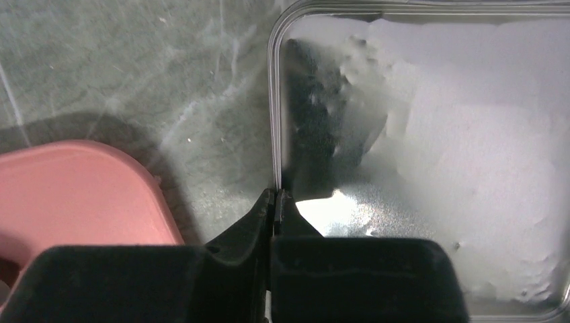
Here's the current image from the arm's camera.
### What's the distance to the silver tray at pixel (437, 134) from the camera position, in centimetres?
15 cm

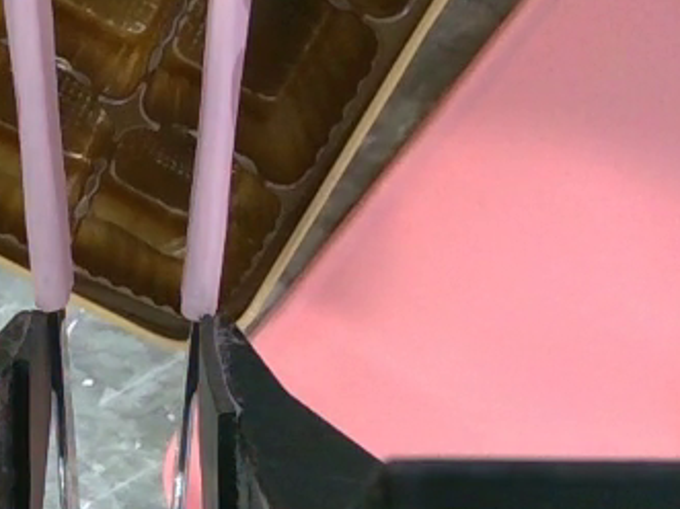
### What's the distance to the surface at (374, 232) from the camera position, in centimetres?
26 cm

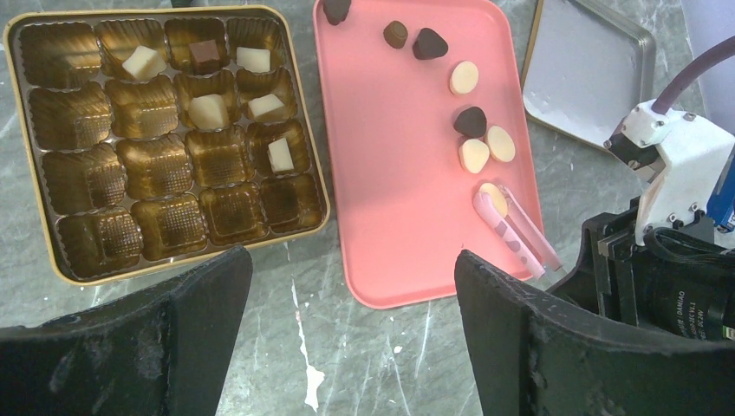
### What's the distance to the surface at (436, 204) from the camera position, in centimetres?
38 cm

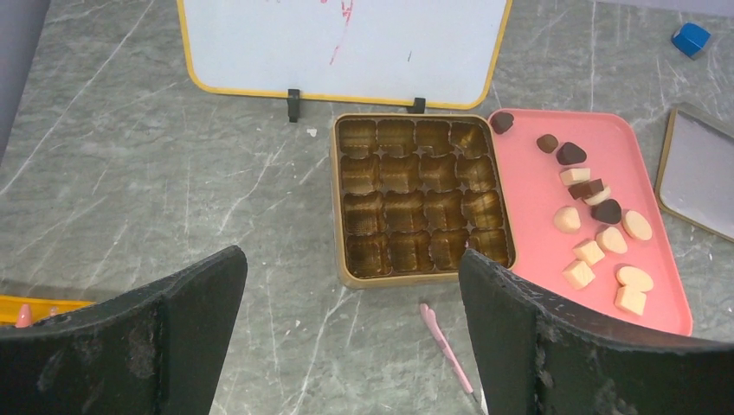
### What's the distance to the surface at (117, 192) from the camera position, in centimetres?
40 cm

